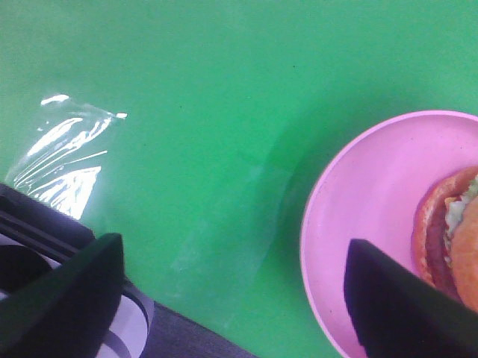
(1) Say the depth of the burger.
A) 13 cm
B) 26 cm
C) 6 cm
D) 3 cm
Solution: B) 26 cm
(2) Determine whether the burger is positioned to the right of the gripper in the frame.
A) No
B) Yes
Solution: B) Yes
(3) how far the pink plate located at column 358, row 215 from gripper fingers
A) 26 cm
B) 18 cm
C) 13 cm
Solution: B) 18 cm
